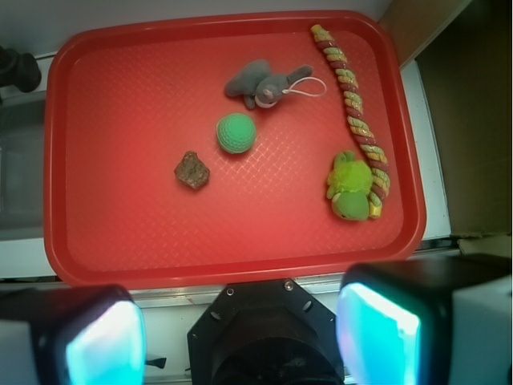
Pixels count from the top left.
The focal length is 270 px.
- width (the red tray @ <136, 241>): 16.4in
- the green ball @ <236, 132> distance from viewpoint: 10.3in
